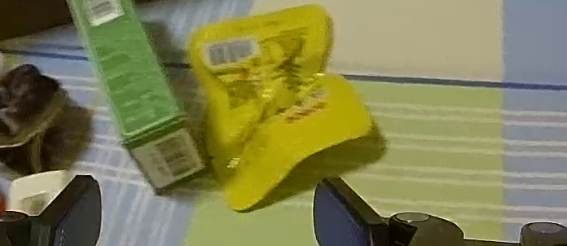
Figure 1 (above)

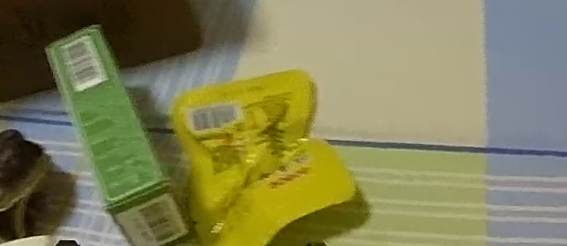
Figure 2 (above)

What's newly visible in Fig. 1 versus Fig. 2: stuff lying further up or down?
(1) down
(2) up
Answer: 1
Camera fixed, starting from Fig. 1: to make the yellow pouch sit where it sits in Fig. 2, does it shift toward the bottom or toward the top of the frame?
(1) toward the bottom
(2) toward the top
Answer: 1
